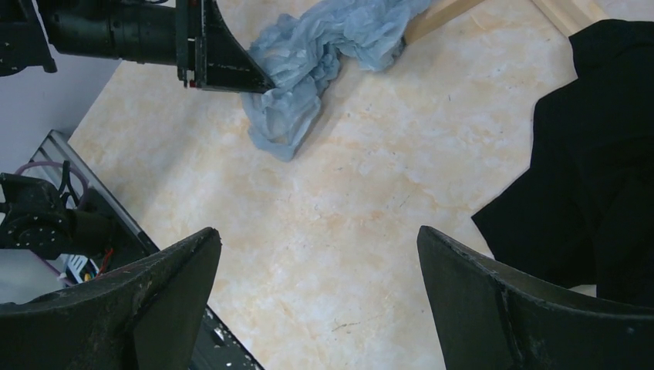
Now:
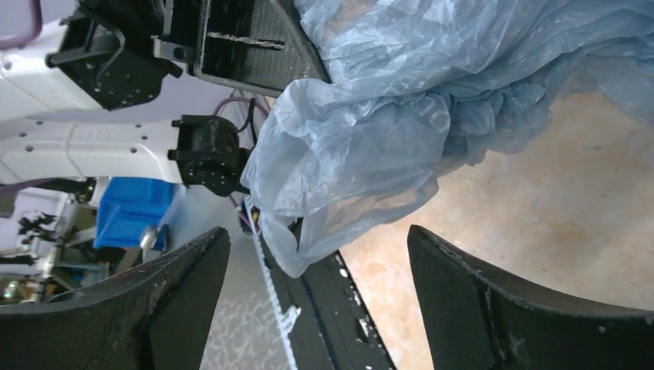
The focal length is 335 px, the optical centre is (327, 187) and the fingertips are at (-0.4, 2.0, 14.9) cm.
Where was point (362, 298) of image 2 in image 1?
[213, 311]
